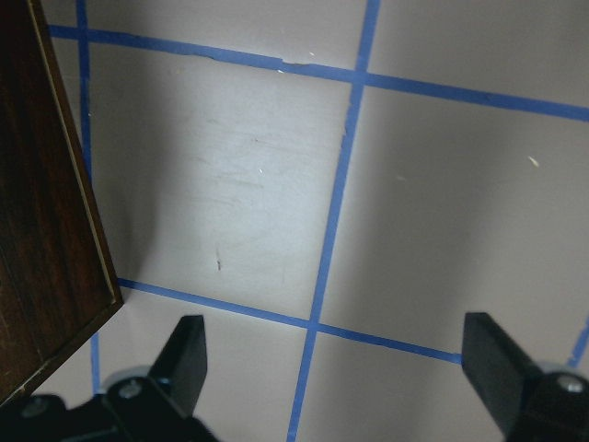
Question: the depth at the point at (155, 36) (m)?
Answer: 0.355 meters.

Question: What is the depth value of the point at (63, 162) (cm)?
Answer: 37.6 centimeters.

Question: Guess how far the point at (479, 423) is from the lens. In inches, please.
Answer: 17.1 inches.

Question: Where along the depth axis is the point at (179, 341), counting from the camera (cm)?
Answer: 12.5 centimeters.

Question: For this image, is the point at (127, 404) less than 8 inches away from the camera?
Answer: Yes.

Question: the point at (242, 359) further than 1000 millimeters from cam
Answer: No.

